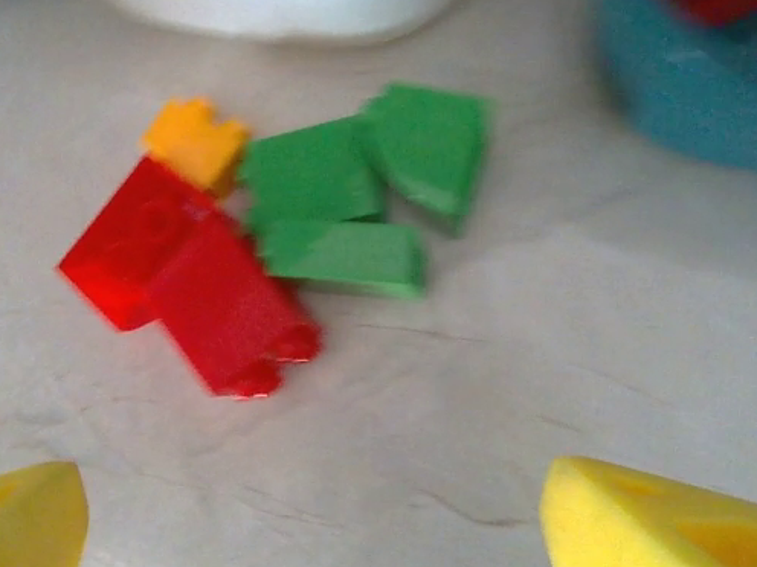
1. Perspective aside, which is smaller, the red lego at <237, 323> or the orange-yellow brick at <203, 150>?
orange-yellow brick
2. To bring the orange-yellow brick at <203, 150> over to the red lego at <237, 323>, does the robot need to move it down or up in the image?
down
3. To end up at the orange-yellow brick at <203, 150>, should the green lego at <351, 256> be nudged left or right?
left
